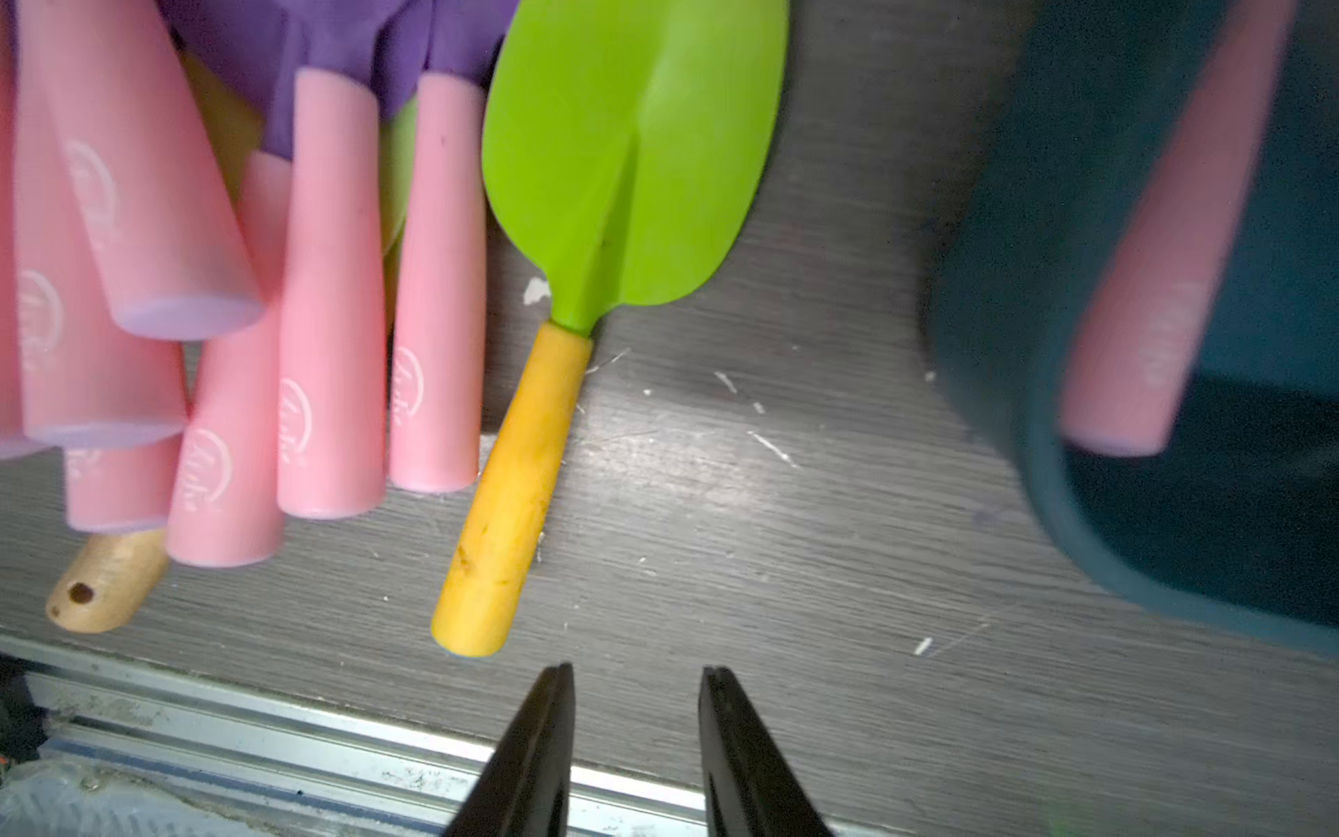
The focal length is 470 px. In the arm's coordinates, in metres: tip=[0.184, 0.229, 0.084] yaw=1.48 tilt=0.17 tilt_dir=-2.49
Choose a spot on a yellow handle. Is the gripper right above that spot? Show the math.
Yellow handle: at (504, 524)
Where the gripper would land: (675, 499)
Gap right in the picture ≈ -0.049 m
Gap up in the picture ≈ 0.006 m, after correcting for the viewing angle (in raw pixels, the point is below the landing spot)
Picture right, in the arm's axes = (cos(yaw), sin(yaw)) = (cos(1.48), sin(1.48)) = (0.091, 0.996)
Picture up, in the arm's axes = (-sin(yaw), cos(yaw)) = (-0.996, 0.091)
Move = gap right · picture right + gap up · picture up = -0.049 · (0.091, 0.996) + 0.006 · (-0.996, 0.091) = (-0.010, -0.048) m
Goal = tip + move = (0.184, 0.229) + (-0.010, -0.048) = (0.174, 0.181) m
Distance to move = √((-0.010)² + (-0.048)²) = 0.049 m
Lined up (within 0.02 m)? 0.049 ≥ 0.02, so no
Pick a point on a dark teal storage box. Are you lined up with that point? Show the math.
Dark teal storage box: at (1169, 550)
Where the gripper would land: (675, 499)
Gap right in the picture ≈ 0.108 m
Gap up in the picture ≈ 0.022 m, after correcting for the viewing angle (in raw pixels, the point is below the landing spot)
Picture right, in the arm's axes = (cos(yaw), sin(yaw)) = (cos(1.48), sin(1.48)) = (0.091, 0.996)
Picture up, in the arm's axes = (-sin(yaw), cos(yaw)) = (-0.996, 0.091)
Move = gap right · picture right + gap up · picture up = 0.108 · (0.091, 0.996) + 0.022 · (-0.996, 0.091) = (-0.012, 0.110) m
Goal = tip + move = (0.184, 0.229) + (-0.012, 0.110) = (0.172, 0.339) m
Distance to move = √((-0.012)² + 0.110²) = 0.111 m
Lined up (within 0.02 m)? 0.111 ≥ 0.02, so no
